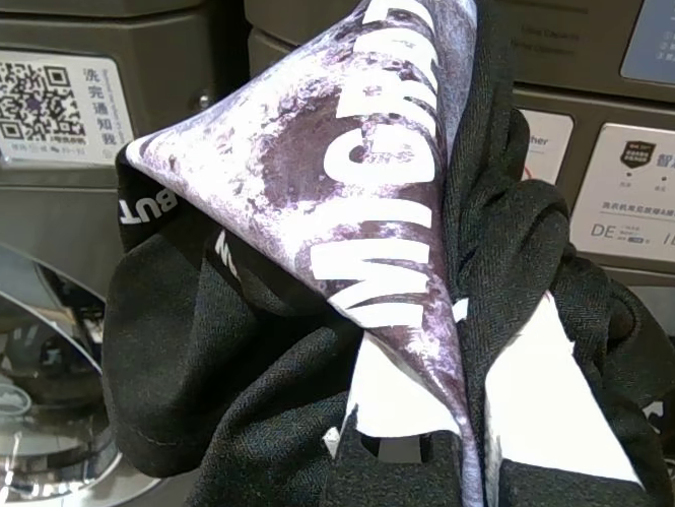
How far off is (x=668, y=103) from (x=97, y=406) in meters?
0.654

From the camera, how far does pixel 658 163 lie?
405 millimetres

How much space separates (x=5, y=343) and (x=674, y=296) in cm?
62.3

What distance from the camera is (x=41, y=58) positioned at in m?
0.452

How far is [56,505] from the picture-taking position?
2.846 ft

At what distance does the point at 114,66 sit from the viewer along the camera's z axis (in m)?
0.452

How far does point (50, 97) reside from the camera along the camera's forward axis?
472 mm

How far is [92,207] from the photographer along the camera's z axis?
1.759 ft

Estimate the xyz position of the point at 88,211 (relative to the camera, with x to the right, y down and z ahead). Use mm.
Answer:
(-192, -32, 540)

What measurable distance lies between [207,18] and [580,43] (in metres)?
0.241

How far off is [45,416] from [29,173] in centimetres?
36.7

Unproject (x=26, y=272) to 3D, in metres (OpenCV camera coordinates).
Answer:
(-0.267, 0.017, 0.600)

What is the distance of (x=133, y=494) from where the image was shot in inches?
33.61

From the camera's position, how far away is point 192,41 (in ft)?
1.504

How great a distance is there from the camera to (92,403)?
0.755m

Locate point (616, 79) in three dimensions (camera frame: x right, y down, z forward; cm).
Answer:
(16.1, -10.0, 37.3)
